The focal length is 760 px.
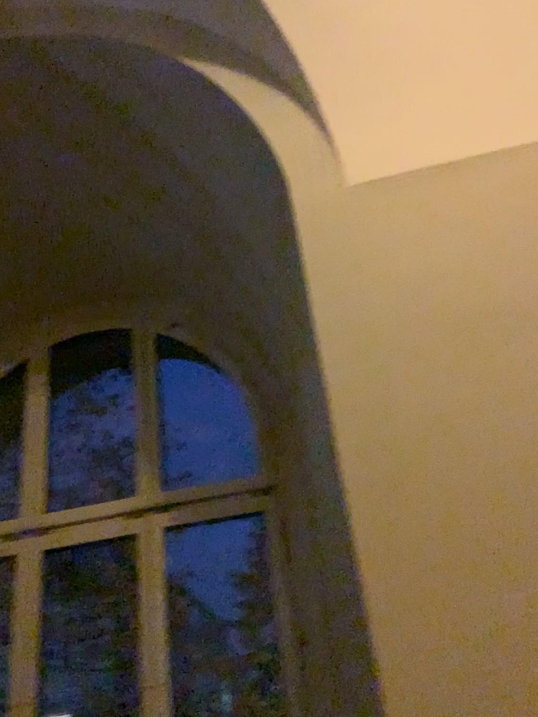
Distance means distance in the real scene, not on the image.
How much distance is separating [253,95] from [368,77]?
34cm

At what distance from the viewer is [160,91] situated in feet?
8.42

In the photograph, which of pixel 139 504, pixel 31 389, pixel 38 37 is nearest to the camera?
pixel 38 37

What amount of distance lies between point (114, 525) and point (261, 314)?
1094mm

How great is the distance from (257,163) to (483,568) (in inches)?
52.3

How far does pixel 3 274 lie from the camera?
3533 millimetres

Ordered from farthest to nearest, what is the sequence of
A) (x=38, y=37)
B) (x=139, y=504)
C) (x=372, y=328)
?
(x=139, y=504)
(x=38, y=37)
(x=372, y=328)

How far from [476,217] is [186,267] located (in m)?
1.64

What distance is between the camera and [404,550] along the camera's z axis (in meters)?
1.55

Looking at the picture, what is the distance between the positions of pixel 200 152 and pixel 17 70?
797 mm

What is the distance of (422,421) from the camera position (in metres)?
1.67

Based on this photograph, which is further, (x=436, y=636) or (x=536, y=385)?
(x=536, y=385)

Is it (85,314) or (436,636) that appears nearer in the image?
(436,636)

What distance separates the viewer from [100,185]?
10.2 feet

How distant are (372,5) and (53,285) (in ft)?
6.91

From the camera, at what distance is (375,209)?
1965 millimetres

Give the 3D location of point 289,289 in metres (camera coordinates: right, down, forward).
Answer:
(0.06, -0.21, 2.32)

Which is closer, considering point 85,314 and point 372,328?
point 372,328

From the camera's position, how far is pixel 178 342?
3723 mm

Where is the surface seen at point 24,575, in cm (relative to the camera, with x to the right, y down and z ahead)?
(-101, 90, 314)

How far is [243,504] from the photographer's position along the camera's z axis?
313 centimetres

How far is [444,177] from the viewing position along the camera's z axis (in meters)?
1.98

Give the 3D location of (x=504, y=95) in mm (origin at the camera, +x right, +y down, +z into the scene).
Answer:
(632, -706, 2052)
